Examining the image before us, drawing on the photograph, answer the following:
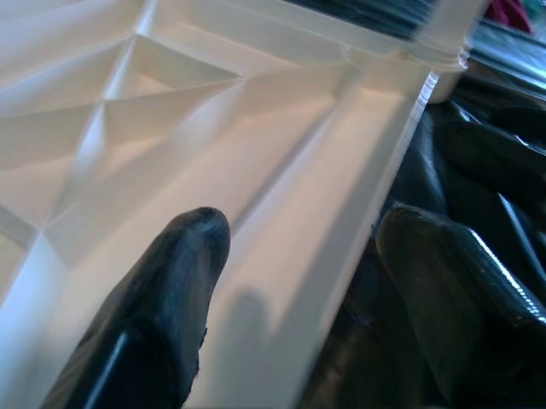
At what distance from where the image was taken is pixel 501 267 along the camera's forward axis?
2.56 inches

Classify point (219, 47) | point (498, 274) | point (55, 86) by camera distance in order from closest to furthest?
point (498, 274)
point (55, 86)
point (219, 47)

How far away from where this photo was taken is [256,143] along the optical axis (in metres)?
0.202

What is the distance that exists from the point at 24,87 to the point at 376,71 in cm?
22.0

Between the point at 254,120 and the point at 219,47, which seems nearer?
the point at 254,120

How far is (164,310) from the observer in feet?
0.201

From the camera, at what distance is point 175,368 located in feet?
0.210

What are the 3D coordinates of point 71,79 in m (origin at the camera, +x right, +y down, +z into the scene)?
(-0.124, -0.076, 0.206)

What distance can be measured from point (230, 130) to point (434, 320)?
16.2 cm

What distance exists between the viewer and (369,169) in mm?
197

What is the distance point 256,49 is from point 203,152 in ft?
0.397

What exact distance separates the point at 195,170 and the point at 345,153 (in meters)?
0.086

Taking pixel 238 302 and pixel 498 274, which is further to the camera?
pixel 238 302

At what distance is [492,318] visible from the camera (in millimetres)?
59

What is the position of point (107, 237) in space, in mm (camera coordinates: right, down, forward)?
(-73, 14, 147)

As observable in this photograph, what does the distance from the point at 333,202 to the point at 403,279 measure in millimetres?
93

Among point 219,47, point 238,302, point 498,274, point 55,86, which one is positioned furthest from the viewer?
point 219,47

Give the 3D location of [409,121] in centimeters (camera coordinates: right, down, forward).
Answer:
(8.7, -5.6, 23.0)

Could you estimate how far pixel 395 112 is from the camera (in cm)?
23.8

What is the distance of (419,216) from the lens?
8.5 cm

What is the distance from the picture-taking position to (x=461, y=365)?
0.065m

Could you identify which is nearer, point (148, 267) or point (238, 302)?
point (148, 267)

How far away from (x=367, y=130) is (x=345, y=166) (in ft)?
0.130
